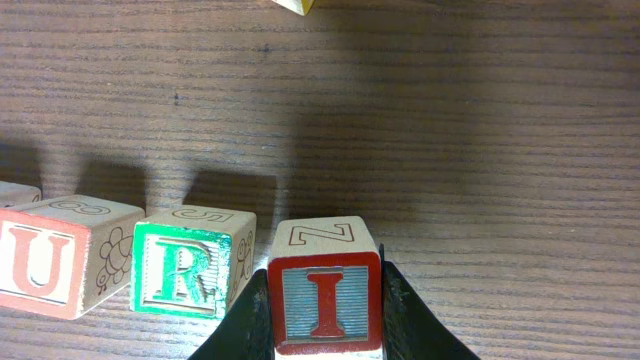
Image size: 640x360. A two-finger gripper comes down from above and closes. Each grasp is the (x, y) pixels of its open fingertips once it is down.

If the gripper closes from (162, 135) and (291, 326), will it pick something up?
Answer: Yes

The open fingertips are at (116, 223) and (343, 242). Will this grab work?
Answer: No

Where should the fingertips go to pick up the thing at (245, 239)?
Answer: [[186, 174], [219, 318]]

